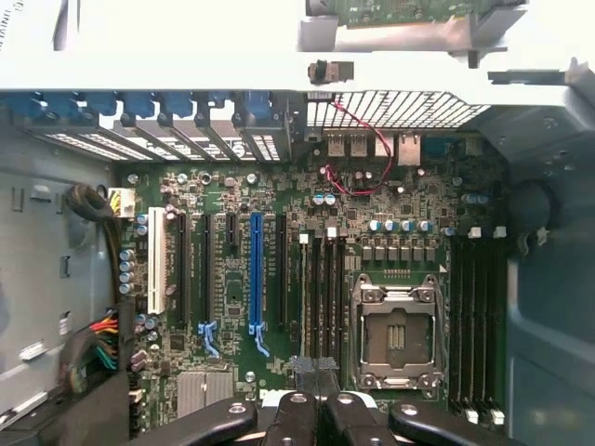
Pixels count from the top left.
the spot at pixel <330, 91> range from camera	158 mm
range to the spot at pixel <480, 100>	171 mm
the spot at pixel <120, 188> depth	315 mm
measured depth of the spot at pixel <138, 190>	310 mm
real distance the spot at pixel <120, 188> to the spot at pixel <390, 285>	245 mm
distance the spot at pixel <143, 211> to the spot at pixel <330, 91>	214 mm
